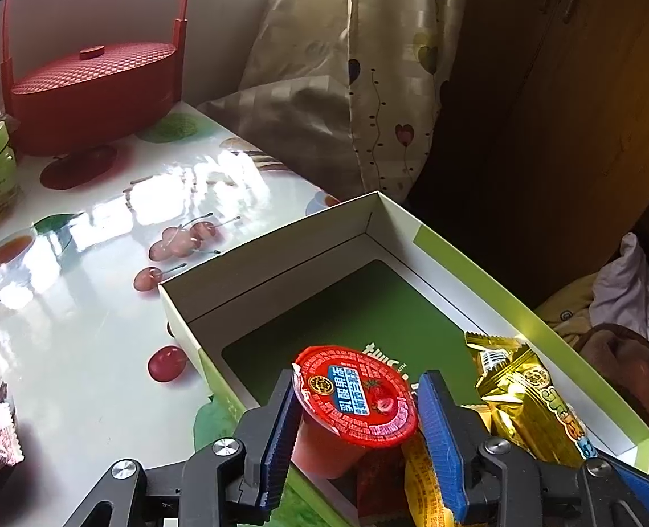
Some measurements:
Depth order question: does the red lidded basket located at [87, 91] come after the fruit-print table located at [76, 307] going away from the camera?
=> yes
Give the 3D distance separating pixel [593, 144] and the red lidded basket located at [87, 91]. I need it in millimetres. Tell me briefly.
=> Around 889 mm.
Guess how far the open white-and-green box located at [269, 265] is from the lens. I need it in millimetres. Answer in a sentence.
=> The camera is 190 mm from the open white-and-green box located at [269, 265].
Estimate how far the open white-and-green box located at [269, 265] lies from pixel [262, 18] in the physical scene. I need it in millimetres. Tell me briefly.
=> Best guess: 603 mm.
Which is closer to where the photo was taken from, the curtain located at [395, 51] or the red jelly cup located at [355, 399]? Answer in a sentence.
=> It looks like the red jelly cup is nearer.
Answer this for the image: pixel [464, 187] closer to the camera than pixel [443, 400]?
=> no
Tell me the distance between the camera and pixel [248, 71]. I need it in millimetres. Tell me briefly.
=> Estimated at 582 mm.
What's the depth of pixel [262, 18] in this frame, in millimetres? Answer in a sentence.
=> It's about 549 mm away.
